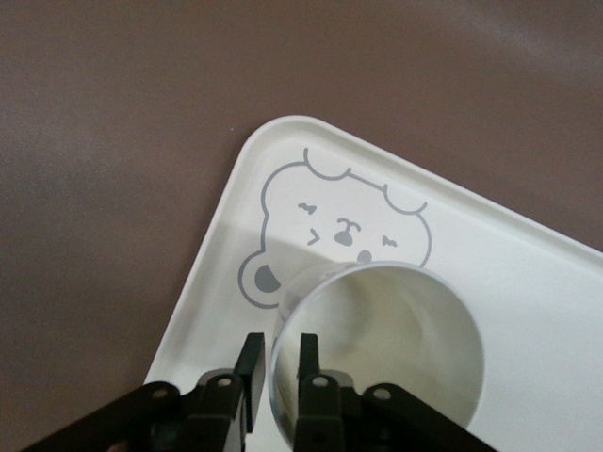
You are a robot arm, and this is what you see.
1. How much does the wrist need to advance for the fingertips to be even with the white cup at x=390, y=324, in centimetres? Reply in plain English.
The axial distance from the jaws to the white cup at x=390, y=324 is 2.7 centimetres.
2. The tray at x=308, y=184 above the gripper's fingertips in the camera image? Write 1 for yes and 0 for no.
1.
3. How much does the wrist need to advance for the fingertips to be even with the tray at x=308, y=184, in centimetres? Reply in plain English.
The axial distance from the jaws to the tray at x=308, y=184 is 4.6 centimetres.
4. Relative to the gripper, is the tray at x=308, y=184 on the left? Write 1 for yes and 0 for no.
0
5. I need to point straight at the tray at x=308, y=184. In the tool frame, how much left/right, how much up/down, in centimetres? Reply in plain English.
Aligning the claw with the tray at x=308, y=184 in the gripper frame takes 1.2 centimetres right and 8.4 centimetres up.
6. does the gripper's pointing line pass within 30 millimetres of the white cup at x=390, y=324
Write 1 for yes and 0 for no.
0
